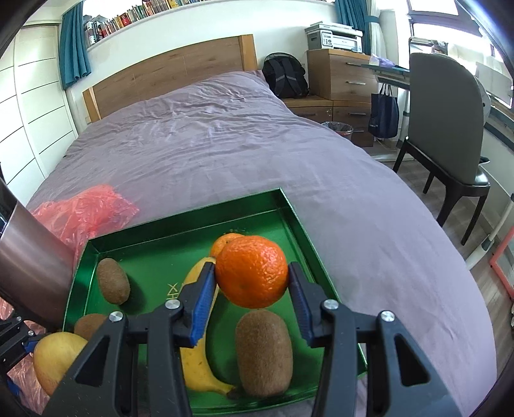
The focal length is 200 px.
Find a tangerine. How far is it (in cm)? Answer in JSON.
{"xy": [250, 269], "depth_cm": 10.1}
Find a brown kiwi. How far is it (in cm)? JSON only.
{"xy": [263, 342], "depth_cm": 11.7}
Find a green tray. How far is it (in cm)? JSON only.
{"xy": [157, 252], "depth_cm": 23.3}
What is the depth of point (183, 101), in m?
0.975
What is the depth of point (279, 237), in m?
0.225
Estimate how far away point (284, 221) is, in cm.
23.9
